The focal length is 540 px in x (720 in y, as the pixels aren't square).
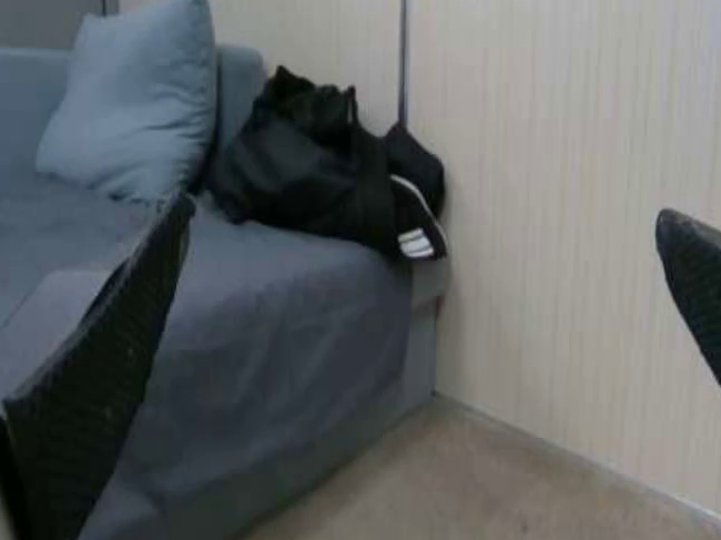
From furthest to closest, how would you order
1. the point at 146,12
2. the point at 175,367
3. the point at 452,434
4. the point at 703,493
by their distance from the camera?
the point at 146,12 > the point at 452,434 > the point at 703,493 > the point at 175,367

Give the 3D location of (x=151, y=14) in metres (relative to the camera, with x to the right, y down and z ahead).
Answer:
(-0.491, -0.450, 1.277)

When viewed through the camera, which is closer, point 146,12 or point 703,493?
point 703,493

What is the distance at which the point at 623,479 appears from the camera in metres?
0.886

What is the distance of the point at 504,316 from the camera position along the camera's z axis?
101.1 centimetres

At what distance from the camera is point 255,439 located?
733mm

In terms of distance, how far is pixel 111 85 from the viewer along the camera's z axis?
1.336 metres

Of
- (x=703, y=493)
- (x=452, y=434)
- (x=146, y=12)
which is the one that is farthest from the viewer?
(x=146, y=12)

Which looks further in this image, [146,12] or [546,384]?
[146,12]

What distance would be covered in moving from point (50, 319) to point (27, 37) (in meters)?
2.049

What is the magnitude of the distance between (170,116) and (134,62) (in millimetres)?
152

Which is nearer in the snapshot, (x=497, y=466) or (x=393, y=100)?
(x=497, y=466)

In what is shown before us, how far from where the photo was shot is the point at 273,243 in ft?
2.994

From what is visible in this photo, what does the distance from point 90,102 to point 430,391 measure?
1005mm

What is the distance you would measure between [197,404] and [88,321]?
59.9cm

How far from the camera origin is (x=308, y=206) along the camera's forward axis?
969 mm

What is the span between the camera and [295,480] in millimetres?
833

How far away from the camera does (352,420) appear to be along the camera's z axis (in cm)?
91.8

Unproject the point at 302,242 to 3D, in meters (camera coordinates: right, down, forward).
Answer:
(-0.096, -0.034, 0.914)

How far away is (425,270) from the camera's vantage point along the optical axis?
997 millimetres

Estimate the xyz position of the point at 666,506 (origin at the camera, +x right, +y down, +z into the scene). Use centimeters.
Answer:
(47.3, 27.5, 82.8)

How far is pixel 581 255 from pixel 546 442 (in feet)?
0.883

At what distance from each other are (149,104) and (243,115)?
21.8 centimetres
